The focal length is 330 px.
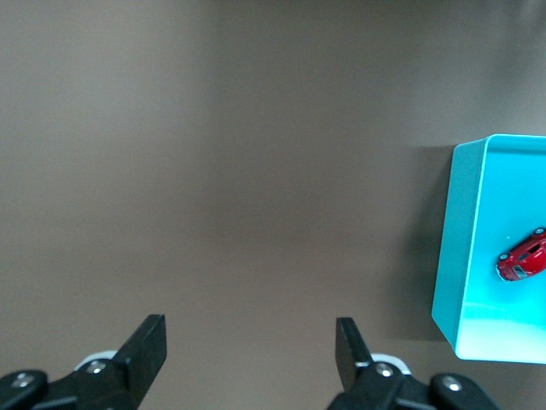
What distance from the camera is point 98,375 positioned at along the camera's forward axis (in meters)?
0.10

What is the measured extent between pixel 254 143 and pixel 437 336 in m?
0.46

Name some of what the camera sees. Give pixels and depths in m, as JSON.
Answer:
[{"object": "toy", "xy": [522, 255], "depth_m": 0.524}, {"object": "box", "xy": [457, 255], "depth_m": 0.490}]

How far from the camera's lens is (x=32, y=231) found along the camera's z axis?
0.56 meters

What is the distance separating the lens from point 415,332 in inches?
22.75

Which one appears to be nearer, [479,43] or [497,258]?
[479,43]

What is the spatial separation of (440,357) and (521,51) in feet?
1.71

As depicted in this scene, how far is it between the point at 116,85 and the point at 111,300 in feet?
1.19

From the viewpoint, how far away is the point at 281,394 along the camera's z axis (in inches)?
23.65

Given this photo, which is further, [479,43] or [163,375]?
[163,375]

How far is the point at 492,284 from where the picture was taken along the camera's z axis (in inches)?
22.13

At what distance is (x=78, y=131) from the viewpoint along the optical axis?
20.85 inches

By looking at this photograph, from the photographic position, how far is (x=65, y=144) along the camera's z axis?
53.3 cm

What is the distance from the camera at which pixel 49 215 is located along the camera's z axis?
55.2 centimetres

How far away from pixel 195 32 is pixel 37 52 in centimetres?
25.1

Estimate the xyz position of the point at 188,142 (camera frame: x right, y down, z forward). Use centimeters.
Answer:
(-14.0, -10.4, 53.0)

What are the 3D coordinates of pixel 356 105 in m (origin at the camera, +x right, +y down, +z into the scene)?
(0.127, -0.159, 0.518)

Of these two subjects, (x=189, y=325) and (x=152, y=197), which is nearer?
(x=152, y=197)
